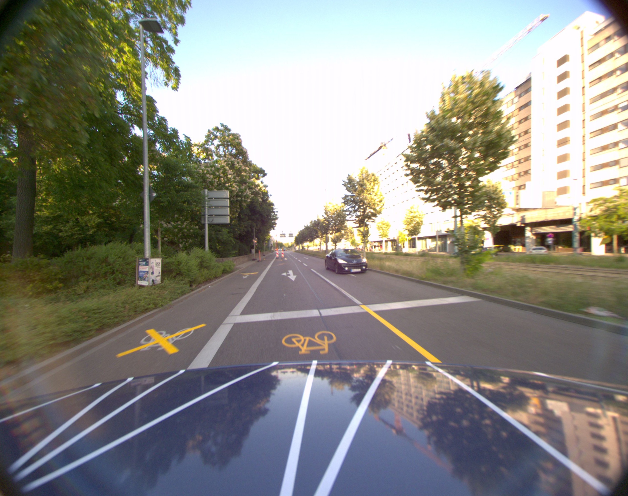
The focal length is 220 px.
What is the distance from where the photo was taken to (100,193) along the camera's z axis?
7485mm

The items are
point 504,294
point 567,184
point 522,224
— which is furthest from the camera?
point 567,184

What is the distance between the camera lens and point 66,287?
6929 millimetres

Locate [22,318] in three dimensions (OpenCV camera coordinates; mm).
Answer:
(-5848, 1359, 4407)

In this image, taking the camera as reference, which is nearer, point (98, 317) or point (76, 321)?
point (76, 321)

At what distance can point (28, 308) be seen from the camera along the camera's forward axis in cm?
485

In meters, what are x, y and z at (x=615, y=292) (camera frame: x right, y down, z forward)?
(7.10, 1.00, 5.22)

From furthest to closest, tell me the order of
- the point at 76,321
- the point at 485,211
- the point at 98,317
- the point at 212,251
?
the point at 485,211, the point at 212,251, the point at 98,317, the point at 76,321

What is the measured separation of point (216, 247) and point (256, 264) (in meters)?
5.73

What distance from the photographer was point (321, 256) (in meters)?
29.9

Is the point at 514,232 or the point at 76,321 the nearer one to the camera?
the point at 76,321

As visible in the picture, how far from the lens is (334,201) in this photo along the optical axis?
89.1ft

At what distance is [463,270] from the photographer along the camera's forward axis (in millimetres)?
7976

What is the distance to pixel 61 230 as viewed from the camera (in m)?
20.6

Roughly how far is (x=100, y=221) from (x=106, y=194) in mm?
18837

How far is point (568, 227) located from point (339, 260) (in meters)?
38.3

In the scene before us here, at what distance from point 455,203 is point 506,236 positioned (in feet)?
191

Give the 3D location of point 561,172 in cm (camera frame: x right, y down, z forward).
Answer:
(4241, -1351, 3806)

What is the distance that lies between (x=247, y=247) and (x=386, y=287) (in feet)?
85.5

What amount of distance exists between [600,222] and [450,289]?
28086 millimetres

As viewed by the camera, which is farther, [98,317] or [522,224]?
[522,224]

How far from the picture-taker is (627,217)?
20468mm

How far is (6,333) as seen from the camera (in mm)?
3327
